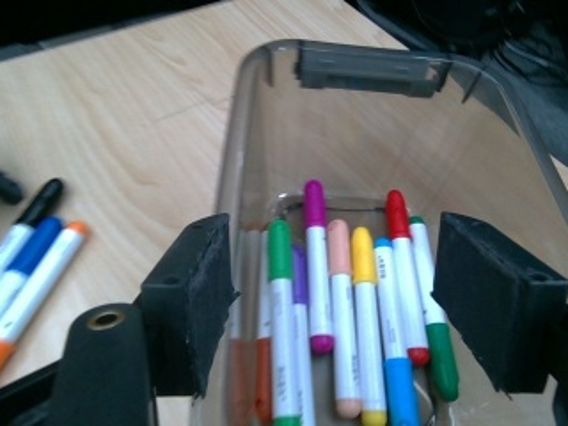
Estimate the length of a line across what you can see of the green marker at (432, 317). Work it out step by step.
True span ≈ 13.1 cm
Edges: (413, 217), (449, 400)
Apparent span = √((449 − 413)² + (400 − 217)²) = 187 px
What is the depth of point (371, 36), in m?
0.475
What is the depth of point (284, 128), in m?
0.273
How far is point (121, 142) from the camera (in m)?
0.341
